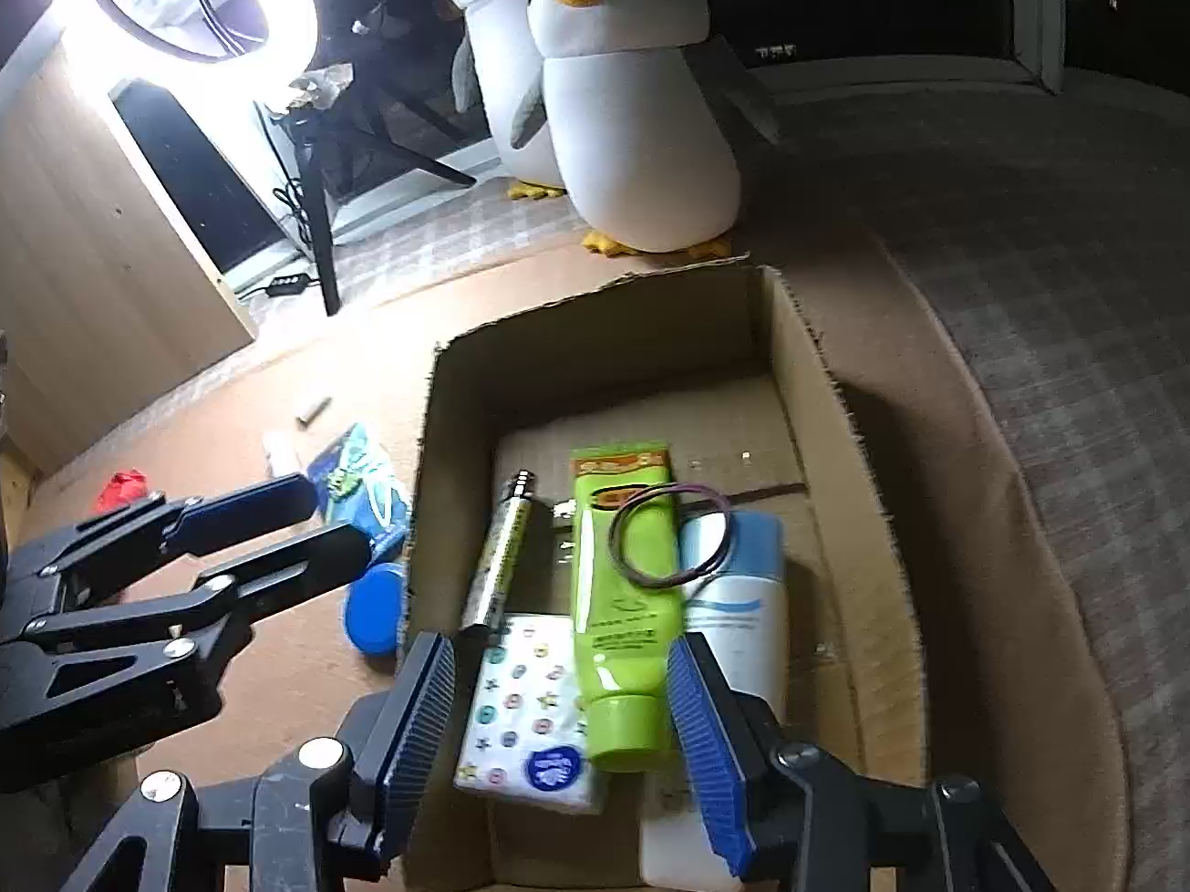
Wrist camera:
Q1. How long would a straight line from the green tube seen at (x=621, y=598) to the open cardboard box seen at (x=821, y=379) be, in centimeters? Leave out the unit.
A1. 12

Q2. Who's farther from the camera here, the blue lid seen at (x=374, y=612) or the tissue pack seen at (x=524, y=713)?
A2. blue lid

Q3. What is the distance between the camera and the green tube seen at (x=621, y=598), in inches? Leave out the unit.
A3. 8

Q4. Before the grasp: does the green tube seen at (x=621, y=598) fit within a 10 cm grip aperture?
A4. Yep

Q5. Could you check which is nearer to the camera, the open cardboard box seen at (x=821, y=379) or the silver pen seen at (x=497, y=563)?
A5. open cardboard box

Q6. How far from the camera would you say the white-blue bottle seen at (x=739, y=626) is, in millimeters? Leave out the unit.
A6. 191

